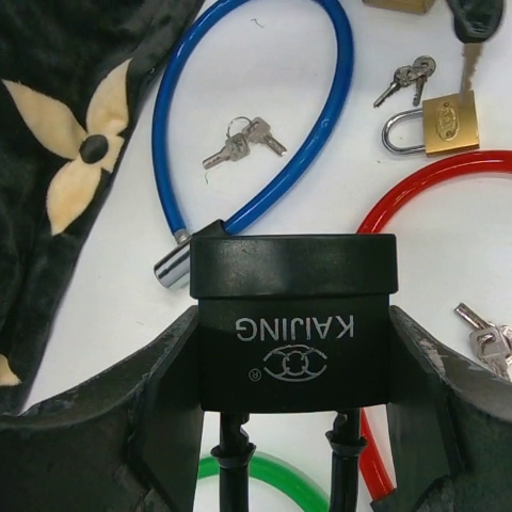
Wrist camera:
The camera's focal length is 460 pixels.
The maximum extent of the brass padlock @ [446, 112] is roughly 5.8 cm.
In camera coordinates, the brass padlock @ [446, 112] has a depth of 27.8 cm.
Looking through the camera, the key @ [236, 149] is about 34.6 cm away.
